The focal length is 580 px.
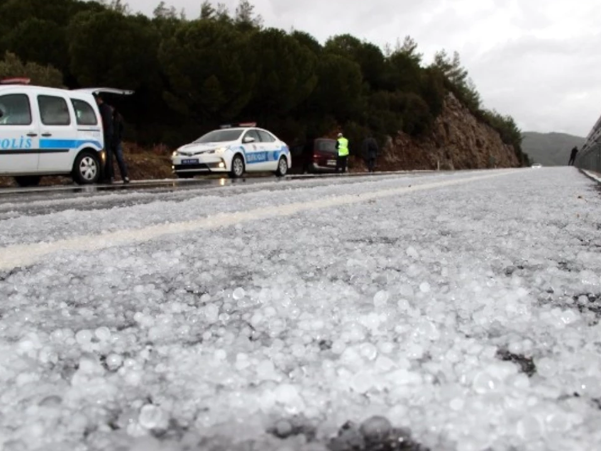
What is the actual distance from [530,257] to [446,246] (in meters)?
0.31

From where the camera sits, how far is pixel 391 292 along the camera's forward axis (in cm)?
128

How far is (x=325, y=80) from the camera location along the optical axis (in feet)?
103

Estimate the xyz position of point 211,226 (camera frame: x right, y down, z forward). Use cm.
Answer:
(-41, 0, 265)

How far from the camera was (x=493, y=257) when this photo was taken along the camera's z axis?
1749 mm

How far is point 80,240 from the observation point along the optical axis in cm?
215

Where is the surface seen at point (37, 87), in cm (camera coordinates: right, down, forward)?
(-420, -220, 921)

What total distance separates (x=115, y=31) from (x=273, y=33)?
777 cm

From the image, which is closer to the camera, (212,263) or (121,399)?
(121,399)

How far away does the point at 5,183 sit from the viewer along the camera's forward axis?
40.0 feet

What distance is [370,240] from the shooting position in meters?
2.18

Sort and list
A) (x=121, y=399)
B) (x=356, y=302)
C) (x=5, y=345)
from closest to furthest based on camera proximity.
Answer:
(x=121, y=399) < (x=5, y=345) < (x=356, y=302)

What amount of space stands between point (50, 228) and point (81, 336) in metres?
1.86

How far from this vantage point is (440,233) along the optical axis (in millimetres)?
2358

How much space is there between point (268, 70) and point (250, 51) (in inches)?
48.7

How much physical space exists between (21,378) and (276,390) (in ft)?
1.19

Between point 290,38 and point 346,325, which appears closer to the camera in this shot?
point 346,325

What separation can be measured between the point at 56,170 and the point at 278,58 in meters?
19.2

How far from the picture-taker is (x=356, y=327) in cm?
100

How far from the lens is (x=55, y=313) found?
3.82 ft

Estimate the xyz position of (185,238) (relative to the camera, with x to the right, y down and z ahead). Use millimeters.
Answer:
(-450, 49, 2262)

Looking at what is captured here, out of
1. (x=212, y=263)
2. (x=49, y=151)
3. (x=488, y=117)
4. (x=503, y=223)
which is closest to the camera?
(x=212, y=263)

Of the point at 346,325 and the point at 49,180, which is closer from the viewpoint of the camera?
the point at 346,325
